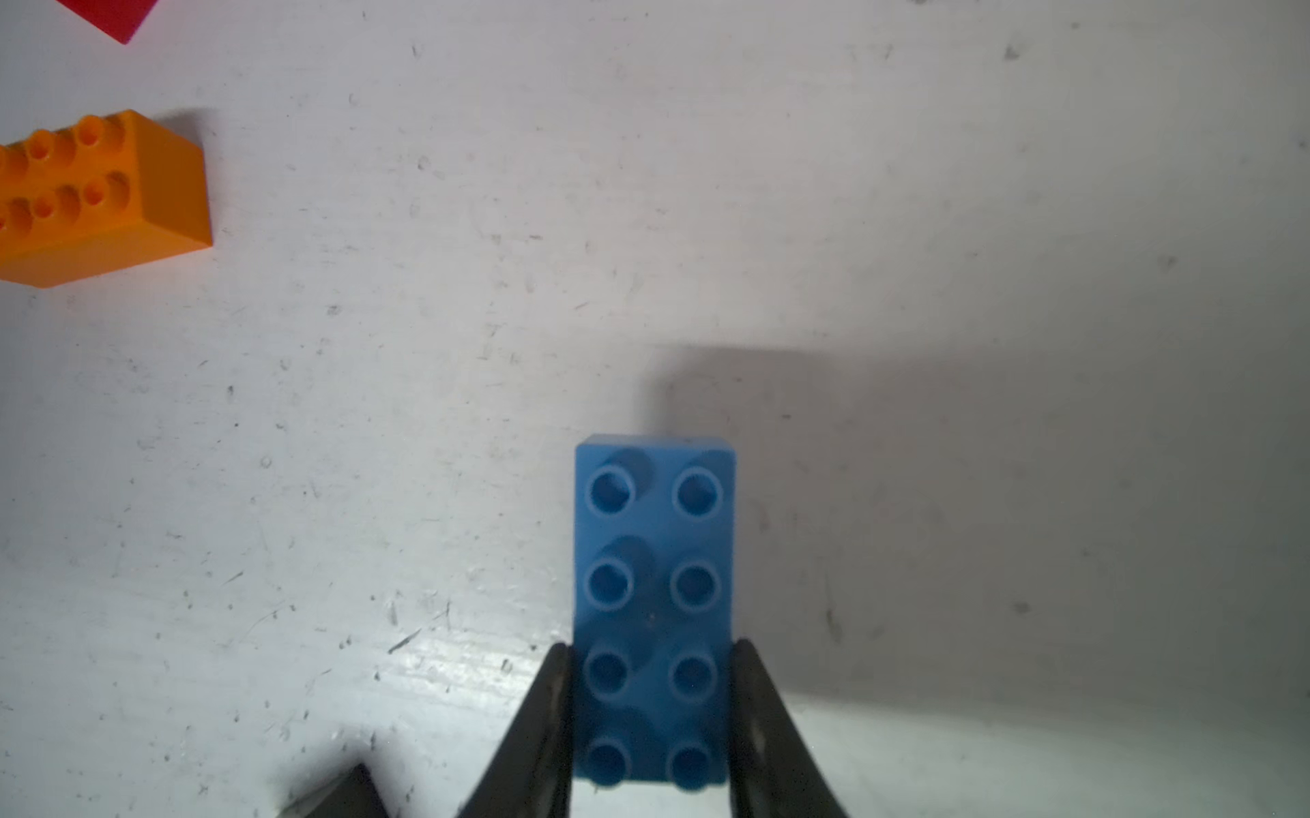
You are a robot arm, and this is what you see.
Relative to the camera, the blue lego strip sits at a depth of eighty-eight millimetres.
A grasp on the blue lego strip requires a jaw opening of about thirty millimetres.
